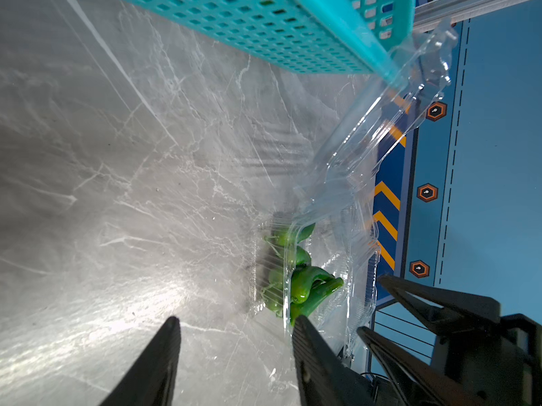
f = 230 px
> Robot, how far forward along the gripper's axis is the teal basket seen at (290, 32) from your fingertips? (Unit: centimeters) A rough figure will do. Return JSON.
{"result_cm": 10}
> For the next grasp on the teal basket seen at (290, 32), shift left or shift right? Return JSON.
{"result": "right"}
